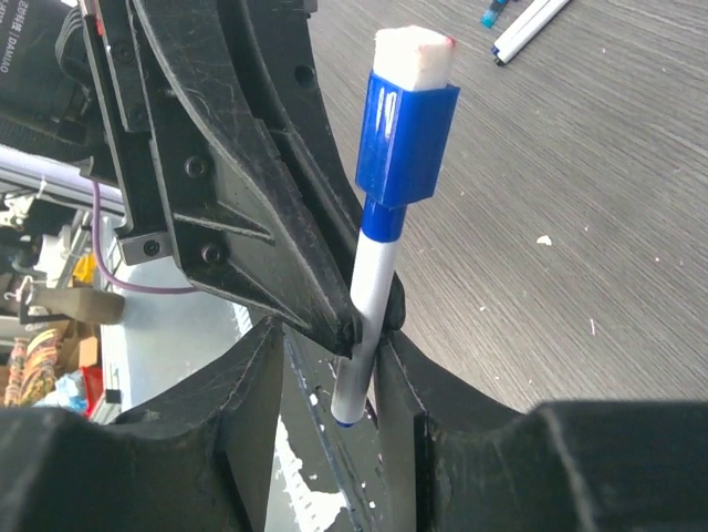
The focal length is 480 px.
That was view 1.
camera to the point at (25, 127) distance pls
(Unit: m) I'd estimate 0.192 m.
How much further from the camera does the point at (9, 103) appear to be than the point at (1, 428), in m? The point at (9, 103) sits 0.152 m further back.
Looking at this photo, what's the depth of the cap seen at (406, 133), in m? It's 0.087 m away.
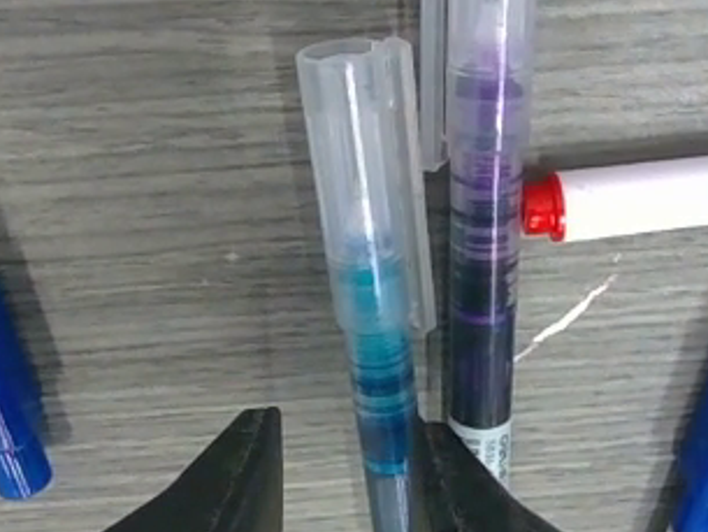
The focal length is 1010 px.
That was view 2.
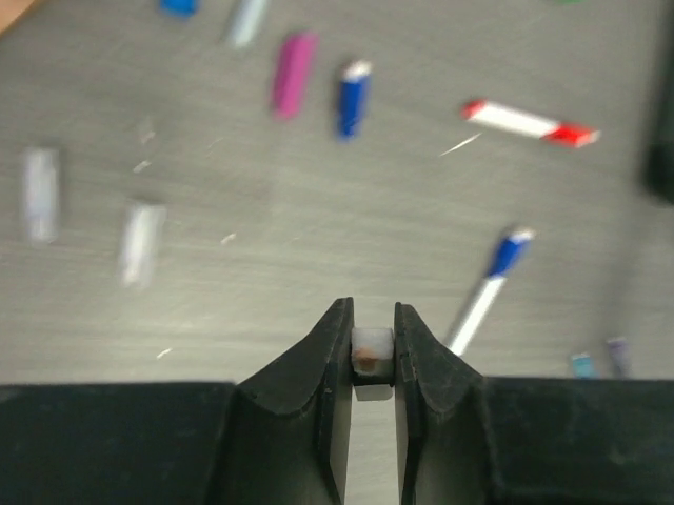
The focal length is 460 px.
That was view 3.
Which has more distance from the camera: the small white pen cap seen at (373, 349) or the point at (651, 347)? I think the point at (651, 347).
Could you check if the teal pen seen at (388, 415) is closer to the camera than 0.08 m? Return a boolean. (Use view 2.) false
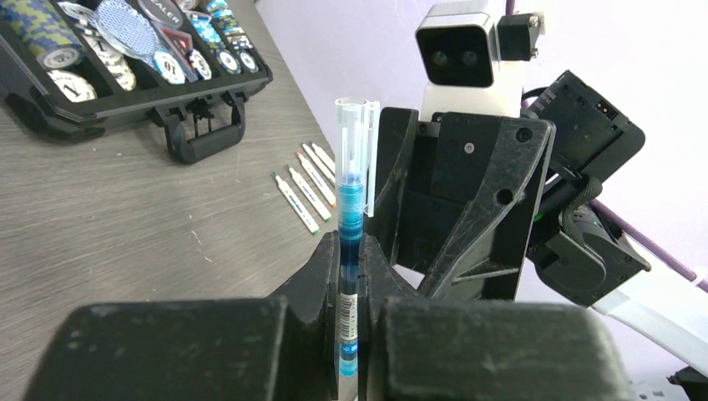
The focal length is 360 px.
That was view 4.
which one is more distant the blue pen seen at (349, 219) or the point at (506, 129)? It's the point at (506, 129).
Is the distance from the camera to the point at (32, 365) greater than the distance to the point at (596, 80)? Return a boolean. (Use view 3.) false
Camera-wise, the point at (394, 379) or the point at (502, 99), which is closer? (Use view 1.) The point at (394, 379) is nearer the lens.
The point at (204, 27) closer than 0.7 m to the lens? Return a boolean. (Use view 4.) true
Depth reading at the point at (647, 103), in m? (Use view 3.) Maybe 0.361 m.
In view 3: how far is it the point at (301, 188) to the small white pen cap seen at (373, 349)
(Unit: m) About 0.168 m, straight-line.
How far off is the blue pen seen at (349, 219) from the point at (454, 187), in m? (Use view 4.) About 0.098 m, straight-line.
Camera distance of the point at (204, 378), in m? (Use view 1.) It's roughly 0.093 m from the lens.
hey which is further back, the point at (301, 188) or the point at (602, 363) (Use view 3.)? I'd go with the point at (602, 363).
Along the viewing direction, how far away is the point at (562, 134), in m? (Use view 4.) Looks like 0.236 m.
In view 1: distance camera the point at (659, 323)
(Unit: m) Roughly 0.262 m from the viewpoint.
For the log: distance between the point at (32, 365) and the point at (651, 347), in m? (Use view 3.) Just about 0.543 m.
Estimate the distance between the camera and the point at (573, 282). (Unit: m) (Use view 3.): Its depth is about 0.383 m.
